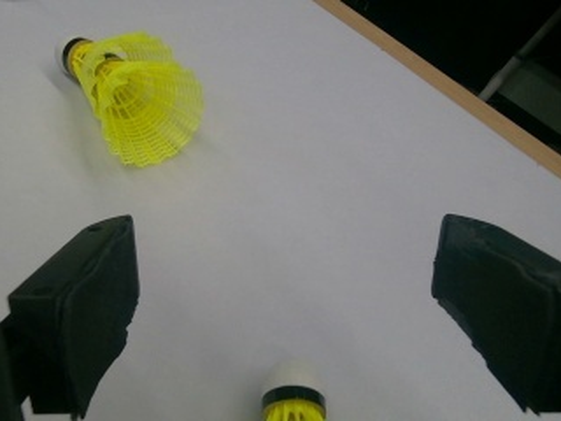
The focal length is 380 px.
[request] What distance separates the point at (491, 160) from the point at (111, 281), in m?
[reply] My estimate is 0.374 m.
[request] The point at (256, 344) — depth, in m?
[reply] It's roughly 0.185 m from the lens.
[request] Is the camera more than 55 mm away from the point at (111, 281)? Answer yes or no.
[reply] Yes
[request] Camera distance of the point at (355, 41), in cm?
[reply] It's 42.9 cm away.
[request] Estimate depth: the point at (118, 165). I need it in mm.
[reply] I'd say 220 mm.
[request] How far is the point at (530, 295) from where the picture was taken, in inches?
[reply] Around 2.8 in.
